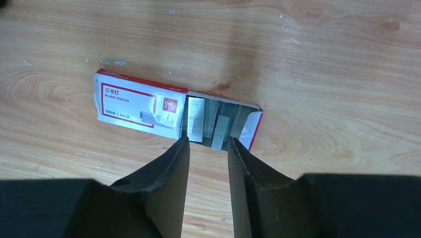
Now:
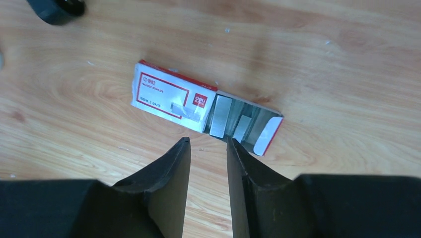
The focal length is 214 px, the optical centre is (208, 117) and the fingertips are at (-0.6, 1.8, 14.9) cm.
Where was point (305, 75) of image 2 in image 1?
[262, 55]
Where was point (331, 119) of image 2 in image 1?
[296, 100]
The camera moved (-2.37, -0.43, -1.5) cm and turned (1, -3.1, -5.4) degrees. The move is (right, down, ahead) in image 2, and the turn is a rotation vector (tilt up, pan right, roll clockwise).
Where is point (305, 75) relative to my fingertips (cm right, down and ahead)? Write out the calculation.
Same point in image 1: (262, 55)
Lens distortion: small
Corrected for the turn = (262, 55) rotated by (-1, 3.1, 5.4) degrees = (280, 64)
Disparity in x = 280 - 305 = -25 px
Pixels from centre = 280 - 208 = 72 px
Depth = (focal length · move right - pixels from centre · move ahead) / disparity = (214 · (-2.37) - 72 · (-1.5)) / (-25) = (-507.18 - (-108)) / (-25) = -399.18 / (-25) = 16.0 cm
Right of the camera = (x - centre x) · depth / focal length = (305 - 208) · 16.0 / 214 = 7.3 cm
Down from the camera = (y - centre y) · depth / focal length = (75 - 117) · 16.0 / 214 = -3.1 cm
Offset = (right, down, depth) - fingertips = (7.3, -3.1, 16.0) - (-0.6, 1.8, 14.9) = (7.9, -4.9, 1.1) cm
Between the fingers? no
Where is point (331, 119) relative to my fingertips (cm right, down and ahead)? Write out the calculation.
Same point in image 1: (296, 100)
Lens distortion: small, but the parallax is too slight for a reliable depth
Depth ≈ 16.2 cm
Right of the camera ≈ 9.5 cm
Down from the camera ≈ 0.1 cm
Offset = (right, down, depth) - fingertips = (9.5, 0.1, 16.2) - (-0.6, 1.8, 14.9) = (10.1, -1.7, 1.3) cm
Between the fingers? no
